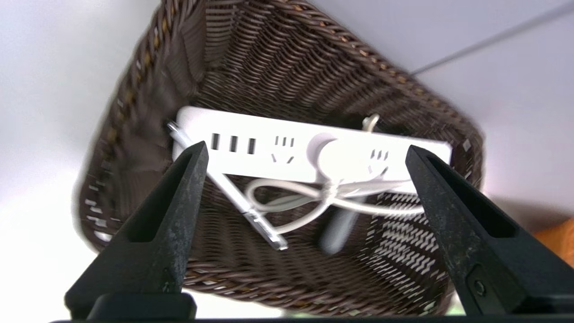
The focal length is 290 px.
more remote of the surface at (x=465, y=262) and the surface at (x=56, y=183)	the surface at (x=56, y=183)
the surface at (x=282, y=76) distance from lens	27.0 centimetres
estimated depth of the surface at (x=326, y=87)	26.6 centimetres
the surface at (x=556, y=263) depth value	6.9 centimetres
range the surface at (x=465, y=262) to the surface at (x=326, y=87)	20.6 centimetres
